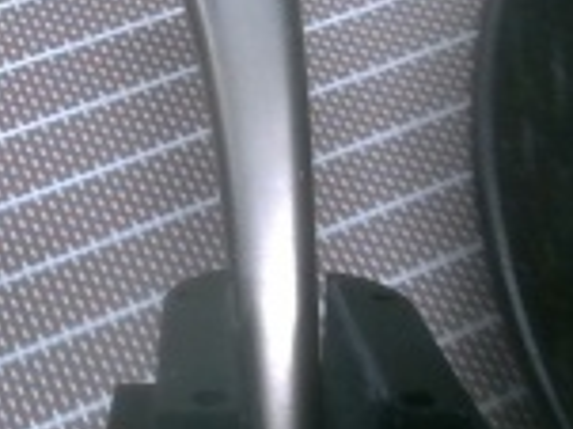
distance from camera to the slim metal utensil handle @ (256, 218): 3.8 in
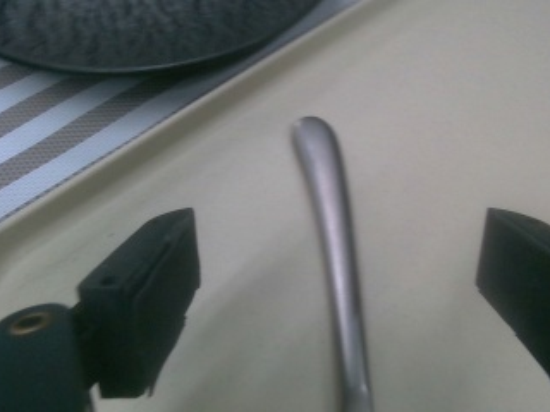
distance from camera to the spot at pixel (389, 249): 5.6 in
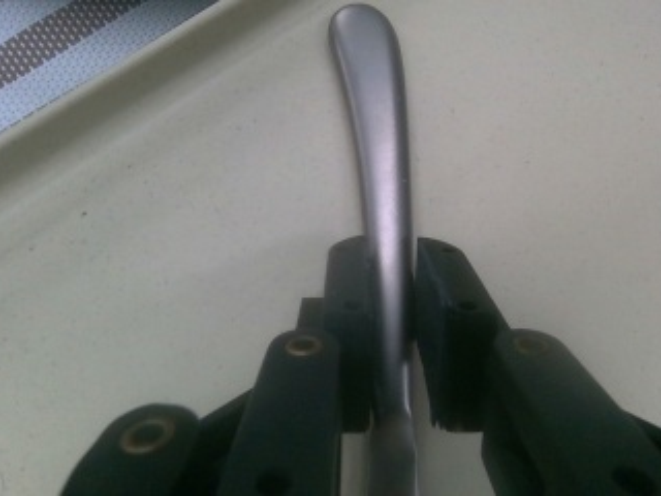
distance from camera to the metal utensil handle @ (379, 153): 4.1 in
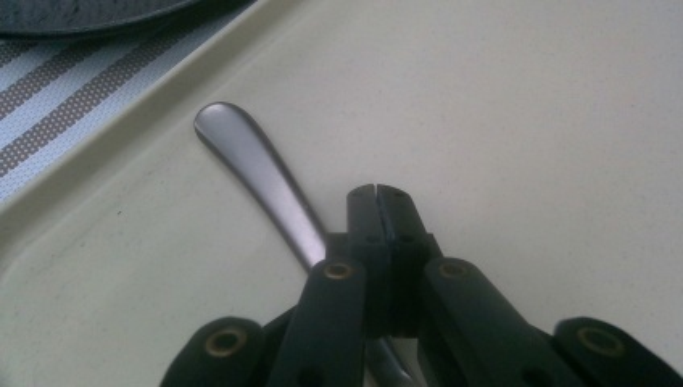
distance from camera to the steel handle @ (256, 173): 4.7 in
